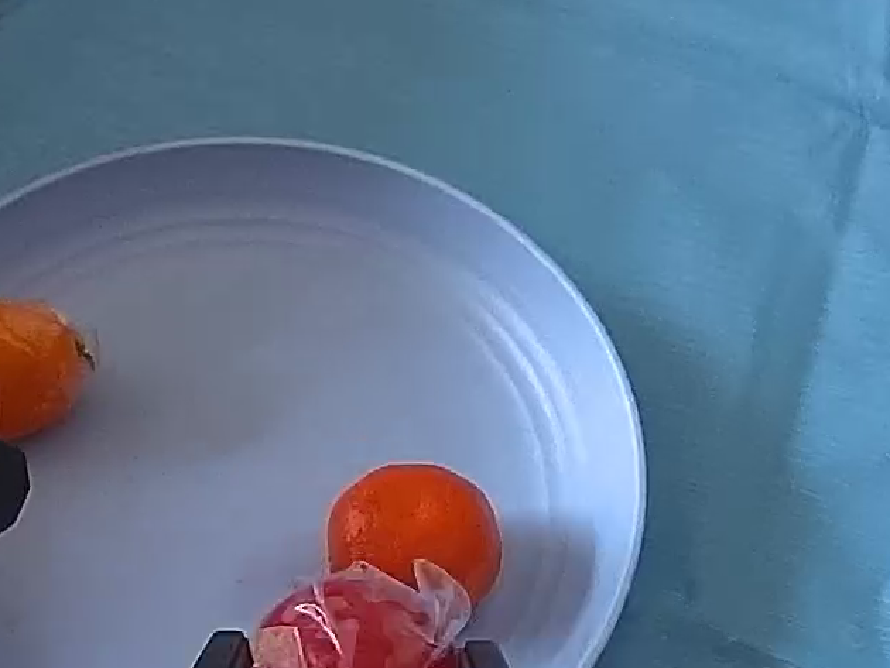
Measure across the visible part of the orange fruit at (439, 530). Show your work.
Physical span: about 3.5 cm
Endpoints: (334, 505), (500, 545)
Span in pixels = sqrt((500 - 334)^2 + (545 - 505)^2) = 171 px
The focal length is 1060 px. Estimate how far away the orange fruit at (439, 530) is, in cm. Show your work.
Depth = focal length * physical span / span in pixels = 1060 * 3.5 / 171 = 21.7 cm
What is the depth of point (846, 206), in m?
0.305
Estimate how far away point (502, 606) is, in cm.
21.8
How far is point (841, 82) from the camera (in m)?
0.338
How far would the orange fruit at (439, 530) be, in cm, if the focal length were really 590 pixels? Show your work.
Depth = focal length * physical span / span in pixels = 590 * 3.5 / 171 = 12.1 cm
